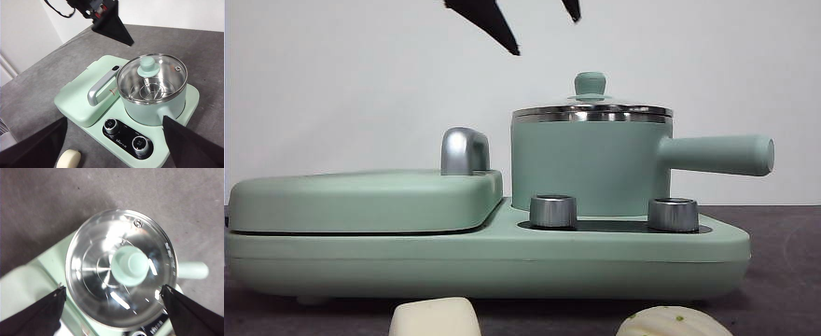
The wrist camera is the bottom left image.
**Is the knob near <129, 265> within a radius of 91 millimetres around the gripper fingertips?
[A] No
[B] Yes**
B

